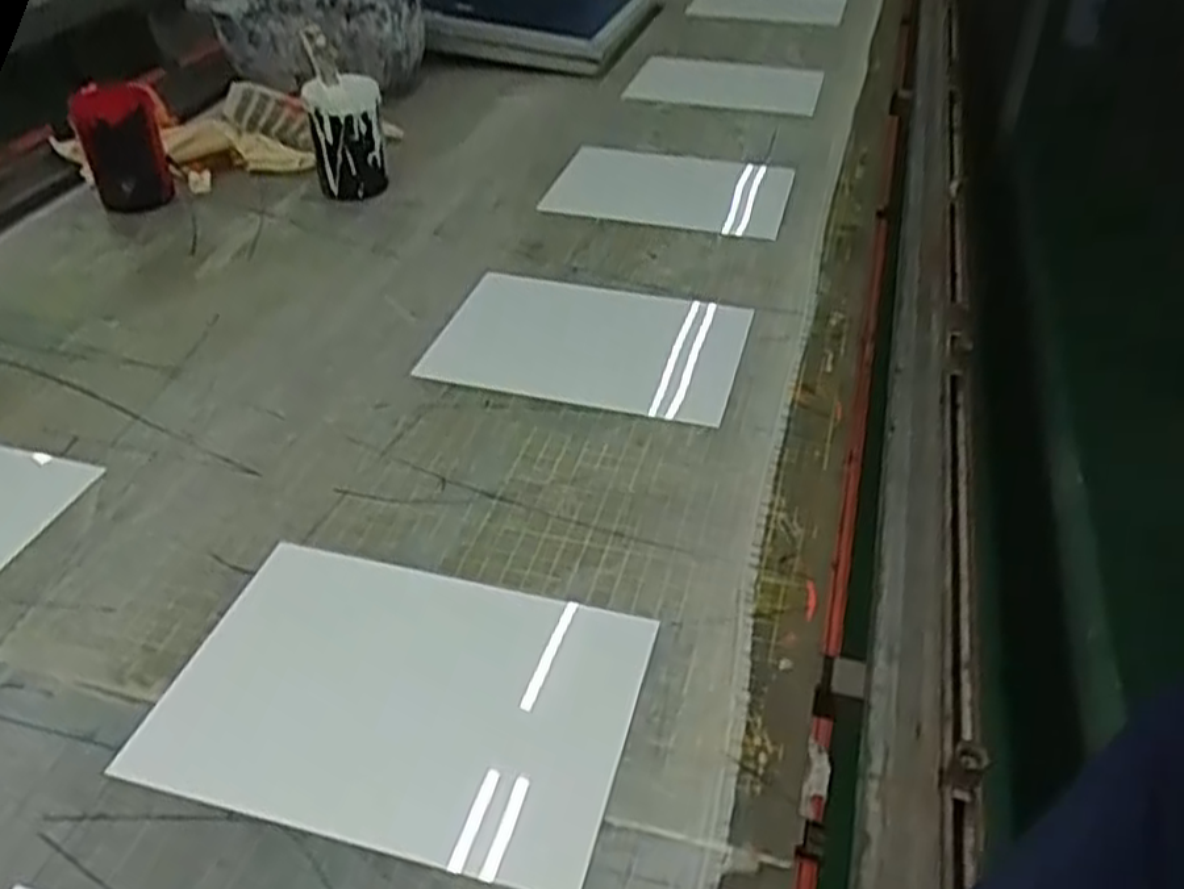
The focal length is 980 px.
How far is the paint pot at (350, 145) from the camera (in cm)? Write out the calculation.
Edge pixels: (341, 73), (358, 200)
Actual size ≈ 17.4 cm
Apparent size = sqrt((358 - 341)^2 + (200 - 73)^2) = 128 px
Distance = focal length * actual size / apparent size = 980 * 17.4 / 128 = 133.2 cm
